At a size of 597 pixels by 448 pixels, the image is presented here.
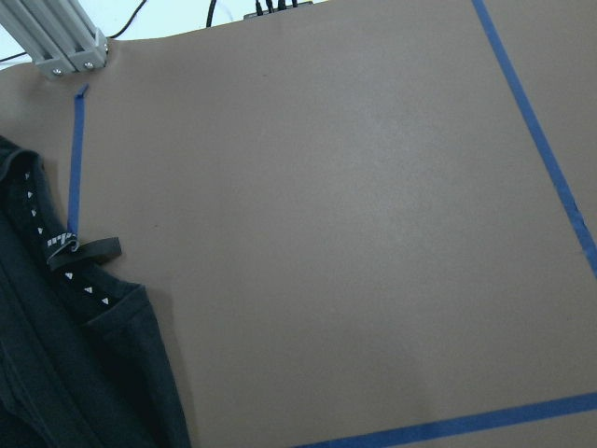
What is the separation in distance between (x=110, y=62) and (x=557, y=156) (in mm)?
424

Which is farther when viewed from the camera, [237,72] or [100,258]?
[237,72]

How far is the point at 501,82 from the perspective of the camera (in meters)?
0.380

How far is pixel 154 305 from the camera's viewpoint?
0.332 metres

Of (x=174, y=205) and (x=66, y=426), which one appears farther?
(x=174, y=205)

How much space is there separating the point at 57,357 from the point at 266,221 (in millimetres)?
185

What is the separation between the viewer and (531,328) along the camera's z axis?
0.296 meters

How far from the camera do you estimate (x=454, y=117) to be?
372 millimetres

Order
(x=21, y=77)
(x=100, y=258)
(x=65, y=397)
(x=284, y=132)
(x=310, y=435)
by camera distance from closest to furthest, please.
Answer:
(x=310, y=435) < (x=65, y=397) < (x=100, y=258) < (x=284, y=132) < (x=21, y=77)

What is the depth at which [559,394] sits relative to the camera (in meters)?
0.278

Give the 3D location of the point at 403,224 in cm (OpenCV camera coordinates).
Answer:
(8.1, 0.1, 33.7)

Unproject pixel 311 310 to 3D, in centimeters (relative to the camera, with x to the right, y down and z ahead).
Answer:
(0.8, 6.4, 31.7)

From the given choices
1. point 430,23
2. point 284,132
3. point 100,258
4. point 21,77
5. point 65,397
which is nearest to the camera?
point 65,397

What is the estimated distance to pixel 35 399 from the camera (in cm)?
30.7

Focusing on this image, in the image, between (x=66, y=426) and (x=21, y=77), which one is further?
(x=21, y=77)

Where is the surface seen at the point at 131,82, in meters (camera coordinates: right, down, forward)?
(-0.167, -0.139, 0.428)

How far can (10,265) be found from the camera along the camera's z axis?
34.5cm

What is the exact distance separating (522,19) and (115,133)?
399 mm

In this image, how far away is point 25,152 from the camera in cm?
39.4

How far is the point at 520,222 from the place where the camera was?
1.074 ft

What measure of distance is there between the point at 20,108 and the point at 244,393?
0.360 meters

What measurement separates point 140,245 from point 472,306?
0.262 metres

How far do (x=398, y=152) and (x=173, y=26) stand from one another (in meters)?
0.419
